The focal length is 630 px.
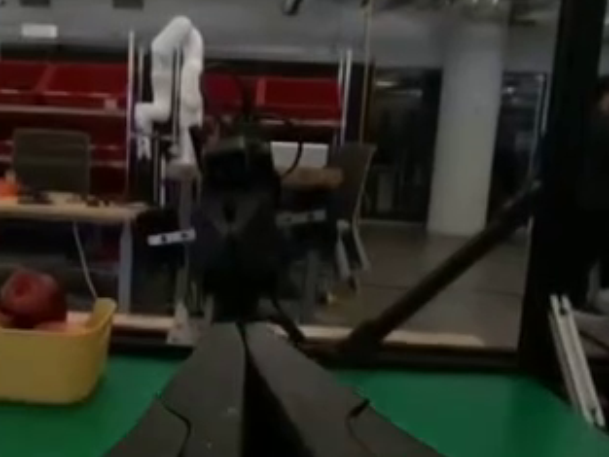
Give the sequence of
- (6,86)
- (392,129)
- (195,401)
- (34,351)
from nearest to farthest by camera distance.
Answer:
(195,401)
(34,351)
(6,86)
(392,129)

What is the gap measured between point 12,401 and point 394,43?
4991 millimetres

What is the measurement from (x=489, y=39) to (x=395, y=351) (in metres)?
4.98

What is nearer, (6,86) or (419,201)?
(6,86)

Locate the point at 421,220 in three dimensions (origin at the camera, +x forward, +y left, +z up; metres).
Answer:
(5.339, -0.910, 0.057)

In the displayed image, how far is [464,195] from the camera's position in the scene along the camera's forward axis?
5393 mm

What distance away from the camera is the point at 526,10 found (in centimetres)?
537.8

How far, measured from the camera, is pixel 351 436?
68mm

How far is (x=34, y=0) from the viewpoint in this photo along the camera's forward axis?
4547 millimetres

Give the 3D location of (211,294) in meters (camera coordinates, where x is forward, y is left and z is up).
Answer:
(0.754, 0.114, -0.080)

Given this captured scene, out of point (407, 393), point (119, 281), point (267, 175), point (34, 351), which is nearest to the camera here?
point (34, 351)

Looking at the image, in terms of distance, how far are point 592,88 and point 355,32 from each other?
14.936ft

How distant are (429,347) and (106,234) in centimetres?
298.5

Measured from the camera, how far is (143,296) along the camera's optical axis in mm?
3311

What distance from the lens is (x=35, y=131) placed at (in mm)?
3361

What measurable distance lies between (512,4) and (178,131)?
3631 millimetres

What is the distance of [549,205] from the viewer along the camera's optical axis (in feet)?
2.55

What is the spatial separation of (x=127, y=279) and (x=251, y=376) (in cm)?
324.2

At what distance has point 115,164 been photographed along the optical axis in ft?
11.97

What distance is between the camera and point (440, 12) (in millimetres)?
5247

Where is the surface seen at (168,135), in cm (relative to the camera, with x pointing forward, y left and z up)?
(286.8, 63.3, 43.1)

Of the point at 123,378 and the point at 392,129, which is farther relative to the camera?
the point at 392,129

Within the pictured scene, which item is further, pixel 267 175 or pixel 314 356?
pixel 314 356
